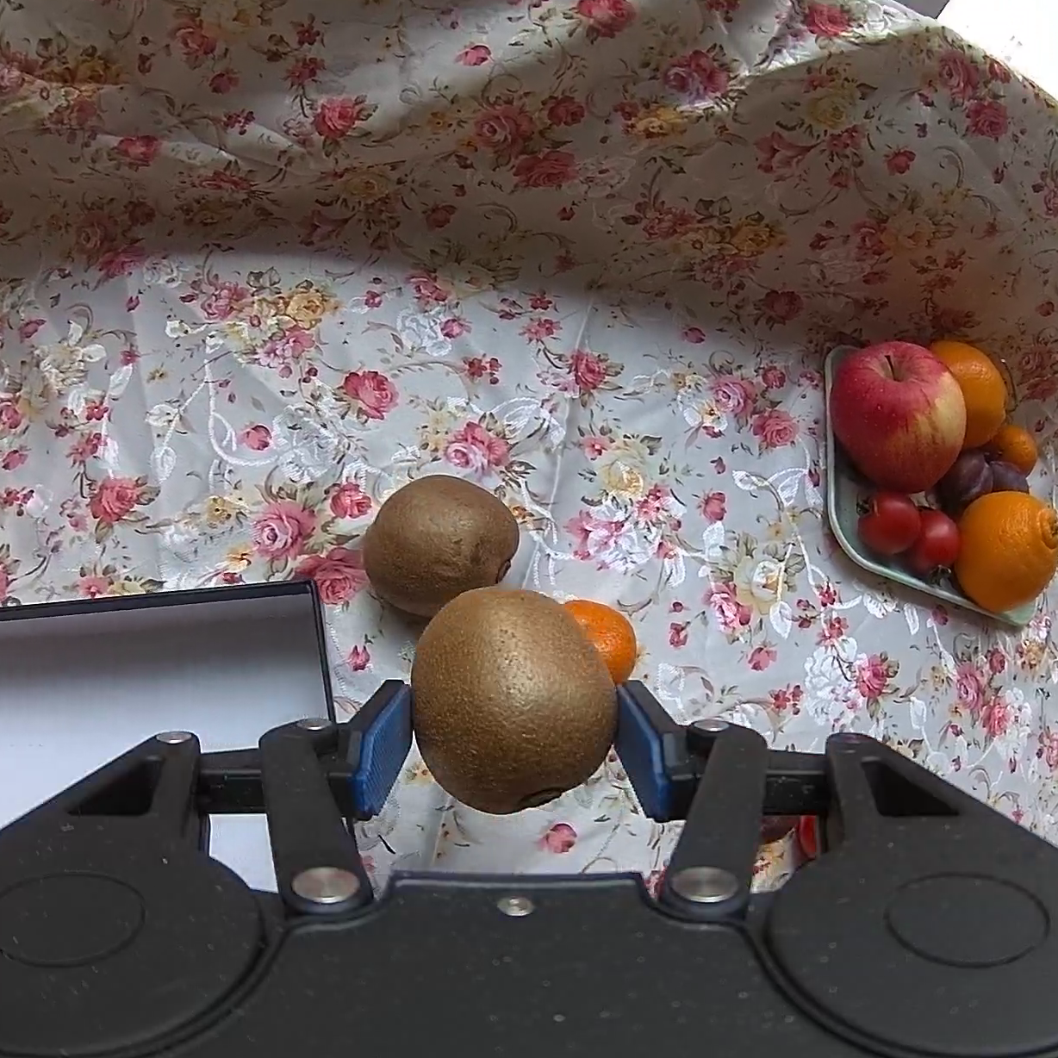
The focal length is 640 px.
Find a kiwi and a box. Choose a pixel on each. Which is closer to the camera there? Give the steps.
Kiwi: pixel (513, 697), depth ≈ 12.2 cm
Box: pixel (112, 662), depth ≈ 20.9 cm
Comparison: 12.2 < 20.9
Answer: kiwi
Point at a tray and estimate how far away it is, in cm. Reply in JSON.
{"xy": [844, 483], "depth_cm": 30.6}
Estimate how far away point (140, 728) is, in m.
0.20
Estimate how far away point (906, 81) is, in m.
0.20
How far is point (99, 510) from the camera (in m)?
0.23
